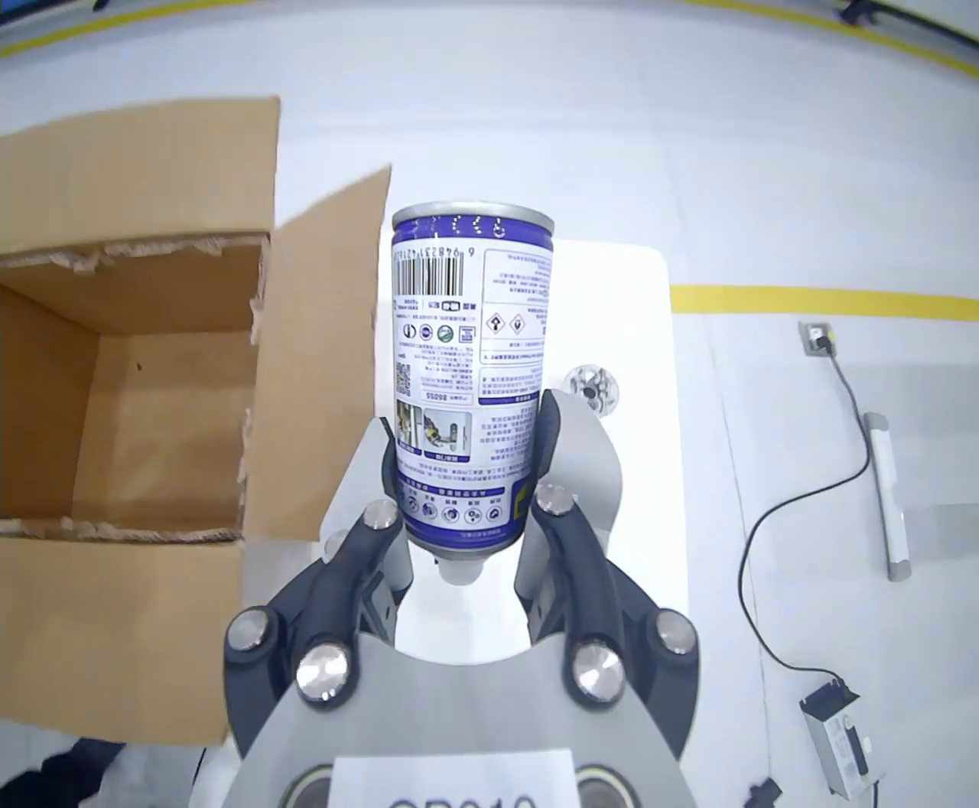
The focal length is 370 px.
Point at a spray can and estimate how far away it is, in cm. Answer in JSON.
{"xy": [470, 268], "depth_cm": 8.9}
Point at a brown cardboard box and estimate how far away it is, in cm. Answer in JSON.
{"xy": [141, 251], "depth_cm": 28.8}
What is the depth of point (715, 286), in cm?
114.8
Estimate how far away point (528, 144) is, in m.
1.27
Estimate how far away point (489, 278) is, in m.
0.09
